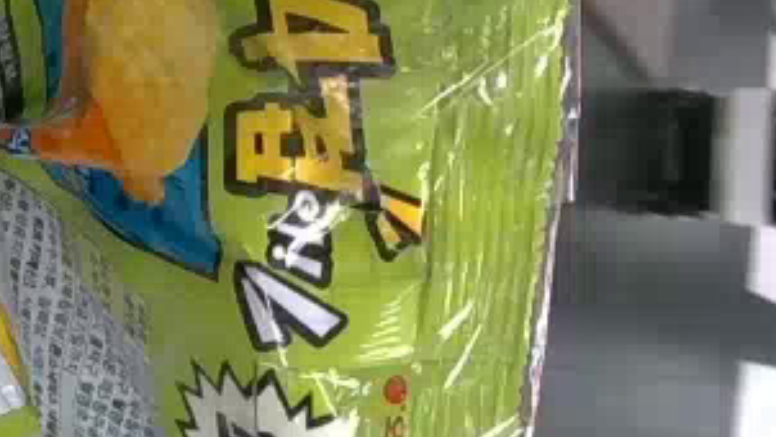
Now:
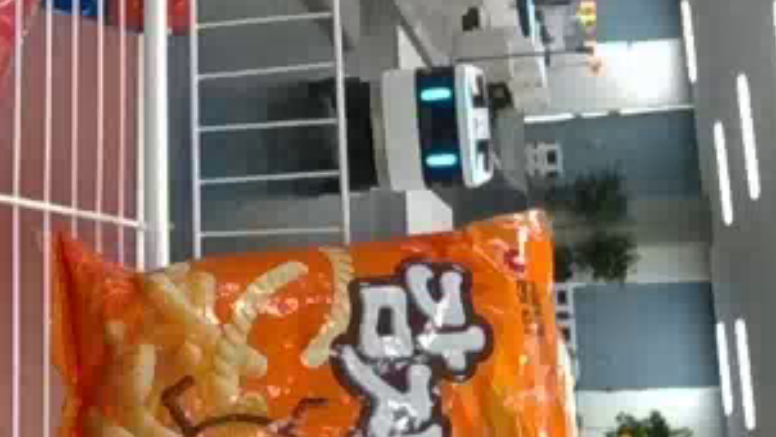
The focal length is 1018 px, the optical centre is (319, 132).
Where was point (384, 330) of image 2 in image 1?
out of view
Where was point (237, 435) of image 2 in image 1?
out of view
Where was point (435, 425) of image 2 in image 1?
out of view
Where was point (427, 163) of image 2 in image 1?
out of view
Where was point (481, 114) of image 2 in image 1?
out of view
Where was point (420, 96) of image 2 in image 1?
out of view
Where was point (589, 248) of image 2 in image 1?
out of view
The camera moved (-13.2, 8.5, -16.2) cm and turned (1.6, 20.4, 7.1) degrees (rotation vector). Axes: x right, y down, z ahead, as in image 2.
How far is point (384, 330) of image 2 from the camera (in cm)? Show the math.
Same point in image 1: out of view, so can't triangulate
Depth ~ 41.4 cm
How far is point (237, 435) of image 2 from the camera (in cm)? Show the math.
Same point in image 1: out of view, so can't triangulate
Depth ~ 38.6 cm
